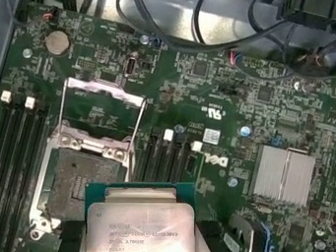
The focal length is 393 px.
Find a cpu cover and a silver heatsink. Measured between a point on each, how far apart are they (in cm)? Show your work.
Cpu cover: at (93, 87), depth ≈ 33.2 cm
Silver heatsink: at (284, 173), depth ≈ 31.6 cm
Offset across the image ≈ 17.1 cm
Depth offset = 33.2 − 31.6 = 1.6 cm
Straight-line distance = √(offset across the image² + depth offset²) = √(17.1² + 1.6²) = 17.2 cm
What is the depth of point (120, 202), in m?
0.160
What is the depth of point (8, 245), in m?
0.323
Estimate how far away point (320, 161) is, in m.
0.326
